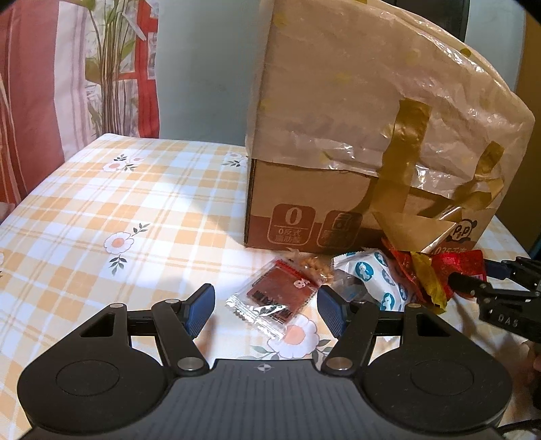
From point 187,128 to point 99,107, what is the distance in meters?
0.68

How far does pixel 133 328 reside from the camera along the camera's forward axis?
0.08 meters

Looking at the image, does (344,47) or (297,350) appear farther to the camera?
(297,350)

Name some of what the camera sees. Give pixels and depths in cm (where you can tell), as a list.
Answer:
- taped cardboard box [355, 135]: 16.3 cm
- dark red snack [274, 301]: 19.3 cm
- table [101, 210]: 24.6 cm
- curtain [34, 85]

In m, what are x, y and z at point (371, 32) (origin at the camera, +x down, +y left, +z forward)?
(-0.125, -0.069, 0.112)

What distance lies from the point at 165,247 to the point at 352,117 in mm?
191

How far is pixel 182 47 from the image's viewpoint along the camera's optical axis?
31.45 inches

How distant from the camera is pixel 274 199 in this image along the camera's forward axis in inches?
7.81

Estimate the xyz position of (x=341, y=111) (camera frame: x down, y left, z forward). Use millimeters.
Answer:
(-80, -53, 152)

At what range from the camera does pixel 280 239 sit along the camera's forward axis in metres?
0.22

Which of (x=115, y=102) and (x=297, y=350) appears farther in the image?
(x=115, y=102)

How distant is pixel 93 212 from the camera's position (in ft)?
0.79

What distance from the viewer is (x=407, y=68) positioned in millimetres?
124

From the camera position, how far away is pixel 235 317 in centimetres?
17.8

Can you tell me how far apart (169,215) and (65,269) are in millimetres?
125

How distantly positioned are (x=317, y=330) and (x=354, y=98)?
169 mm

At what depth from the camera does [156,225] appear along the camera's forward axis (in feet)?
0.79

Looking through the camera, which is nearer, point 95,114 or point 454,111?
point 454,111
